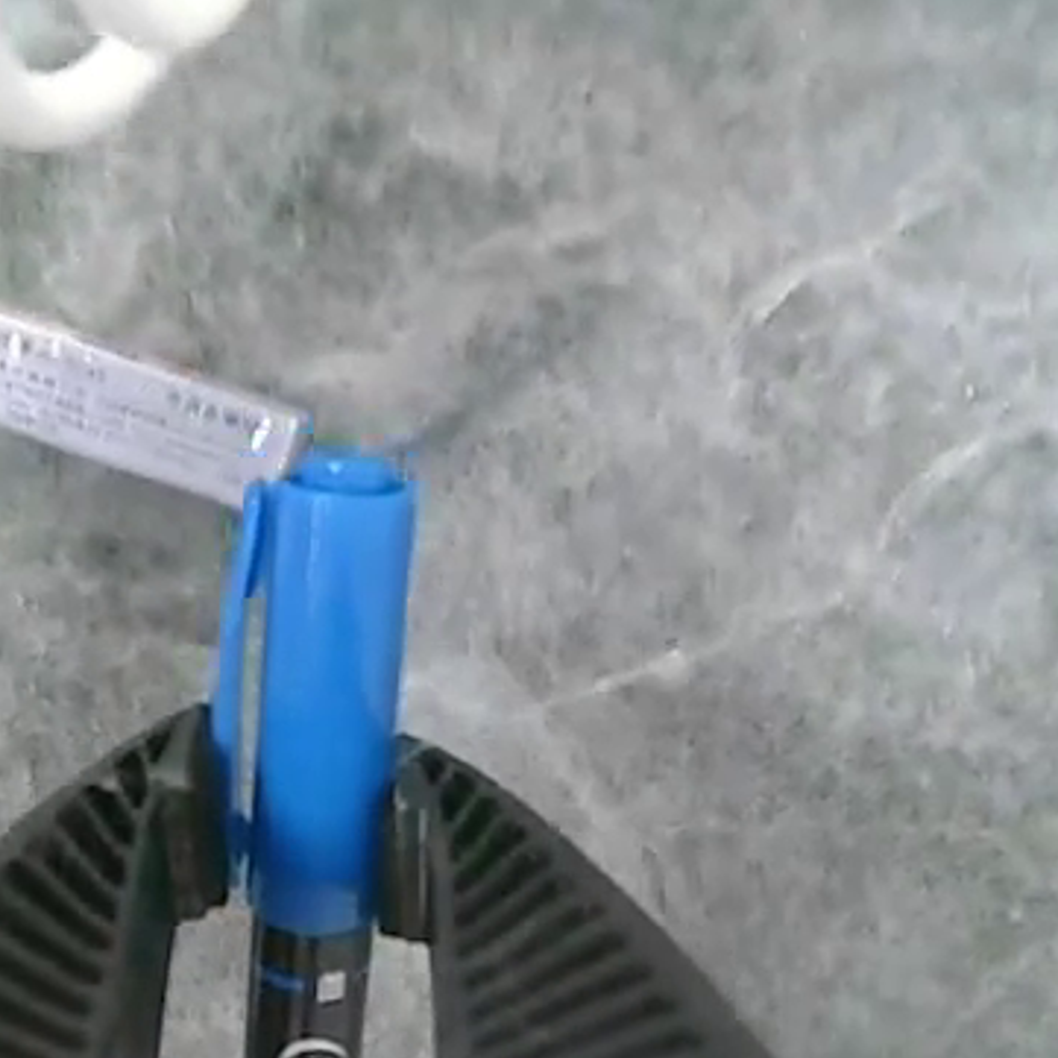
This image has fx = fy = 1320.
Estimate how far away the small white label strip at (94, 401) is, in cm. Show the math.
Actual size: about 1.7 cm
Edges: (76, 456), (111, 353)
Size in the image = sqrt((111 - 76)^2 + (456 - 353)^2) = 109 px
Distance = focal length * actual size / size in the image = 1320 * 1.7 / 109 = 20.6 cm
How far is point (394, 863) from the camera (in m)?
0.120
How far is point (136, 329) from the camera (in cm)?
21.4
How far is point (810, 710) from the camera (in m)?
0.212
